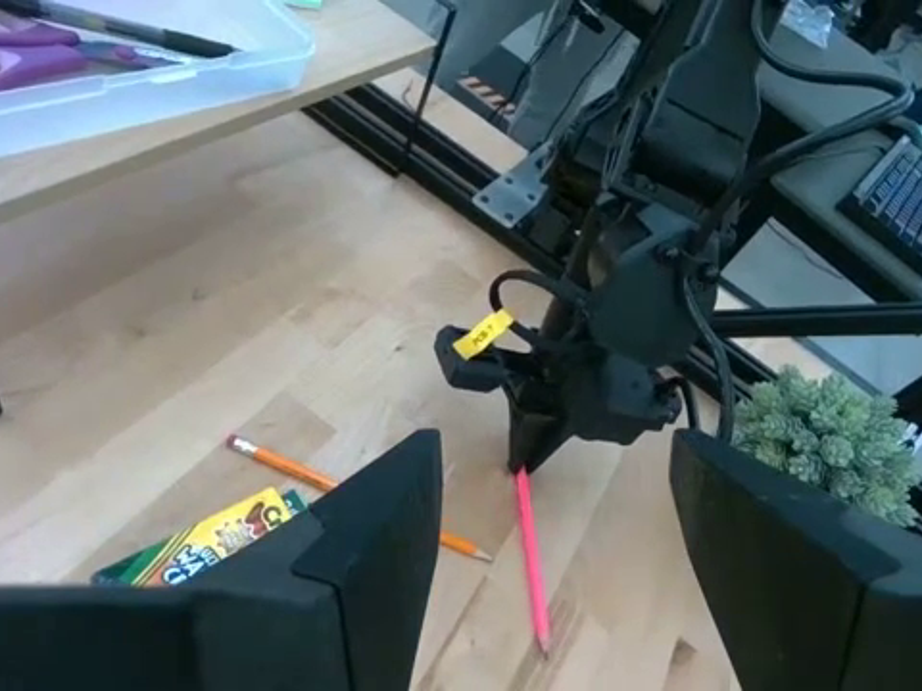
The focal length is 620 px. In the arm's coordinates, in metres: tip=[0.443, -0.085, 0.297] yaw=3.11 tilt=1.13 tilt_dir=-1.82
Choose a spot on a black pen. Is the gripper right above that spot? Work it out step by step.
Black pen: at (154, 31)
Going straight down, the gripper lands: below the image
Offset right in the image ≈ -0.172 m
Offset up in the image ≈ 0.307 m
Image right, in the arm's axes = (cos(yaw), sin(yaw)) = (cos(3.11), sin(3.11)) = (-1.000, 0.032)
Image up, in the arm's axes = (-sin(yaw), cos(yaw)) = (-0.032, -1.000)
Move = offset right × image right + offset up × image up = -0.172 × (-1.000, 0.032) + 0.307 × (-0.032, -1.000) = (0.162, -0.313) m
New position = tip + move = (0.443, -0.085) + (0.162, -0.313) = (0.605, -0.398) m
Distance to move = √(0.162² + (-0.313)²) = 0.352 m
Lined up (within 0.02 m)? 0.352 ≥ 0.02, so no
